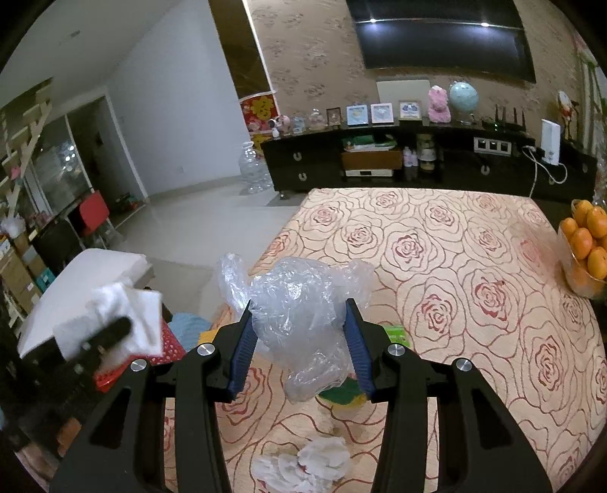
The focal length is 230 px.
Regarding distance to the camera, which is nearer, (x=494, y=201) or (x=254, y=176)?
(x=494, y=201)

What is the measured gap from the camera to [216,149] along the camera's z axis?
6.995 ft

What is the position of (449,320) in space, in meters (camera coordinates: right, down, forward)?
(0.191, 0.091, 0.248)

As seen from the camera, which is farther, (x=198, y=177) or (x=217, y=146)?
(x=198, y=177)

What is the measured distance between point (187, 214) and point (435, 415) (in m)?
2.27

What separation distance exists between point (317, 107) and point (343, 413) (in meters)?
1.81

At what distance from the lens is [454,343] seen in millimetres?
221

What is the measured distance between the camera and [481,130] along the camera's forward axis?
2.655ft

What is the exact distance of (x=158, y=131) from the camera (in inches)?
87.92

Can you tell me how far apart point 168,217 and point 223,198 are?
67.4 centimetres

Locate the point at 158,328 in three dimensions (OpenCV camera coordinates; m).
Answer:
(-0.125, 0.069, 0.169)

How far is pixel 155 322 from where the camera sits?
0.17 m

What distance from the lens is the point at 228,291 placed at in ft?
0.44

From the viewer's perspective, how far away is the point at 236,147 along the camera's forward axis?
203.6 cm

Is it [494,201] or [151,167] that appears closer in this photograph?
[494,201]

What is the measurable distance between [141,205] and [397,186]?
3.74m

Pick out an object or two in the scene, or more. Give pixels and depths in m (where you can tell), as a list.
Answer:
- dark cabinet [417,163]: 1.309 m
- rose-patterned table [474,296]: 0.260 m
- crumpled clear plastic bag [300,307]

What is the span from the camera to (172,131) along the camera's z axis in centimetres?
216.7
